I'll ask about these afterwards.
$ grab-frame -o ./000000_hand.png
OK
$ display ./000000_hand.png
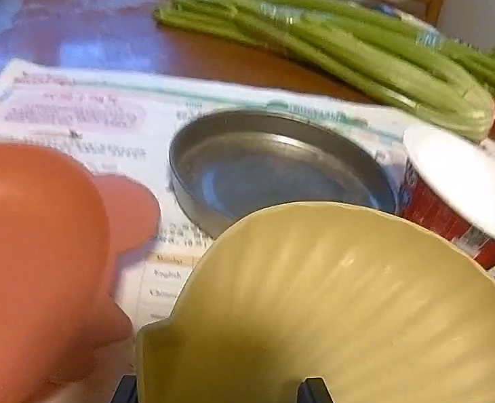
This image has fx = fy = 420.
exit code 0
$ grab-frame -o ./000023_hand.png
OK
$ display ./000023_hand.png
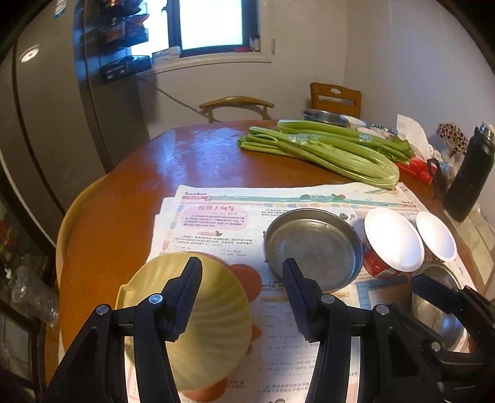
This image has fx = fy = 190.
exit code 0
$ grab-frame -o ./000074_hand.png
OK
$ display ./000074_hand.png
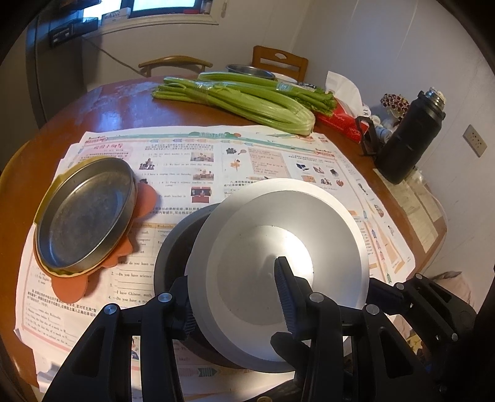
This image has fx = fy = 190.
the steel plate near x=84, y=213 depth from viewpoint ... 0.155 m
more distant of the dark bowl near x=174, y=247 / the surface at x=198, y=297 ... The dark bowl near x=174, y=247
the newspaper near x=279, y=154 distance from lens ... 0.320 m
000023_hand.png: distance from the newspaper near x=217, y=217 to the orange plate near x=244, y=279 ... 0.130 m
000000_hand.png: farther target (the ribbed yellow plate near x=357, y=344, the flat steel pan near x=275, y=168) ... The flat steel pan
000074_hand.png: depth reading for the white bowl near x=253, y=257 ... 0.128 m
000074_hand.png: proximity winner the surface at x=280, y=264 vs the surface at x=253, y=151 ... The surface at x=280, y=264
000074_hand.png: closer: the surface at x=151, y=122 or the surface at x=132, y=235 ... The surface at x=132, y=235
